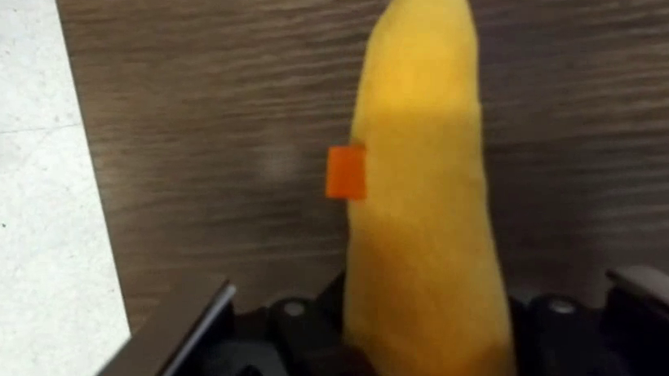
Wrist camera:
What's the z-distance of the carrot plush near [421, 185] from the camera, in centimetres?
Looks like 12.7 cm.

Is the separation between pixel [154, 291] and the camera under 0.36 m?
yes

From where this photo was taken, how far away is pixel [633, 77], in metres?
Maybe 0.149 m.

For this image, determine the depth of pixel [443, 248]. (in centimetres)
Roughly 12.5 cm.

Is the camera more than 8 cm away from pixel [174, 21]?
yes

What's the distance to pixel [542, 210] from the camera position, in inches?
Roughly 6.3 in.

